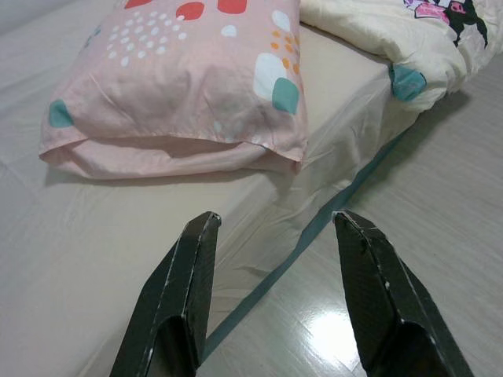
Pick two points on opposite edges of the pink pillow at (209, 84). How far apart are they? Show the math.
Real size: about 35.9 cm
Opposite edges: (56, 92), (301, 80)
Apparent size = sqrt((301 - 56)^2 + (92 - 80)^2) = 245 px
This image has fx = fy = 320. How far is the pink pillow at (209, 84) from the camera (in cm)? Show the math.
Distance = focal length * real size / apparent size = 320 * 35.9 / 245 = 46.9 cm
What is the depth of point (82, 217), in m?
0.493
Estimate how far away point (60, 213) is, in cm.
50.4
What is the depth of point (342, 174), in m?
0.684
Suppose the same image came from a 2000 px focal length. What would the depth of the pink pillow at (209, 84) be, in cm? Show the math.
Distance = focal length * real size / apparent size = 2000 * 35.9 / 245 = 293.1 cm
